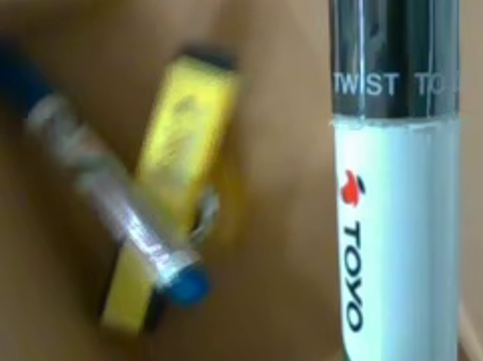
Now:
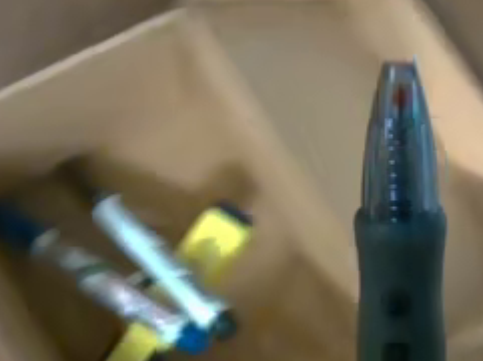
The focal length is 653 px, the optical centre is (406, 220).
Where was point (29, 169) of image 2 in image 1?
[35, 9]
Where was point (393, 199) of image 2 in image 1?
moved
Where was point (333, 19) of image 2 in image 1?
out of view
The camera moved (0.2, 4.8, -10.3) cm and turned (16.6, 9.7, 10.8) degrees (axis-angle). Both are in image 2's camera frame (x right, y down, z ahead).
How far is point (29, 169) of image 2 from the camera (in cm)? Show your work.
In image 1: (35, 9)
Lens distortion: small
Corrected for the turn = (35, 9) rotated by (-16.6, -9.7, -10.8) degrees = (-129, 280)
Disparity in x = -129 - 29 = -158 px
Pixels from centre = -129 - 406 = -535 px
Depth = (focal length × move right - pixels from centre × move ahead) / disparity = (653 × 0.2 - (-535) × (-10.3)) / (-158) = (130.6 - 5510.5) / (-158) = -5379.9 / (-158) = 34.0 cm
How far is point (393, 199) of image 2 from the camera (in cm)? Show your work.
In image 1: it moved, so can't triangulate
Estimated depth ≈ 8.4 cm
